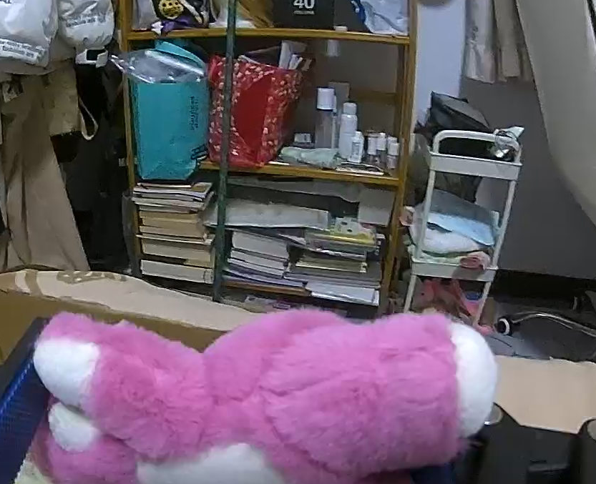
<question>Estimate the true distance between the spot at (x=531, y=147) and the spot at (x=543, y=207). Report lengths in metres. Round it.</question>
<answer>0.20</answer>
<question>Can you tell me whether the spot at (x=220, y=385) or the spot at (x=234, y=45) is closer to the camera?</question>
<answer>spot at (x=220, y=385)</answer>
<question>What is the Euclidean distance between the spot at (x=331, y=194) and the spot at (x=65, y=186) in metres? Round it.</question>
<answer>0.70</answer>
